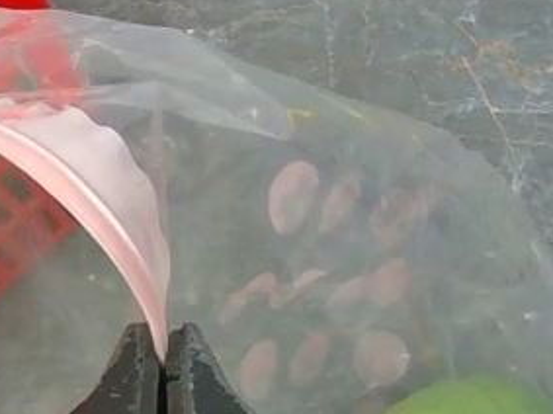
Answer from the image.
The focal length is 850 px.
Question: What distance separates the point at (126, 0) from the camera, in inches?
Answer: around 21 in

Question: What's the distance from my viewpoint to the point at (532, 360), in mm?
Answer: around 398 mm

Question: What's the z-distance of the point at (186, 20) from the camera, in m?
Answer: around 0.51 m

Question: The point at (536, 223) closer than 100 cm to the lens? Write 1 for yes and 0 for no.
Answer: 1

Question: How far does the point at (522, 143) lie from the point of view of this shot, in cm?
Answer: around 45 cm

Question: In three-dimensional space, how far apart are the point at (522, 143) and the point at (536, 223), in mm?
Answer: around 44 mm

